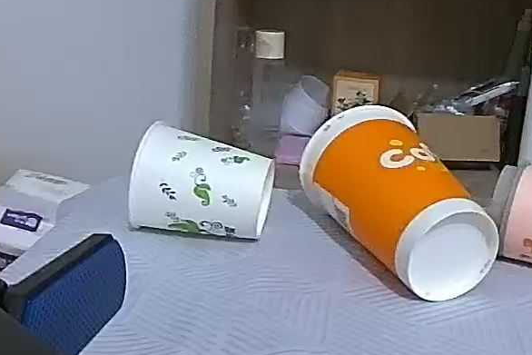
(1) Which way, right or left in the camera's view, would the orange paper cup at <390, 200> move if kicked on the side turned toward the white leaf-printed paper cup at <200, 192>?
Solution: right
(2) Would the left-right distance between the orange paper cup at <390, 200> and the white leaf-printed paper cup at <200, 192> start shrinking if the orange paper cup at <390, 200> rolled toward the left of the picture?
Solution: yes
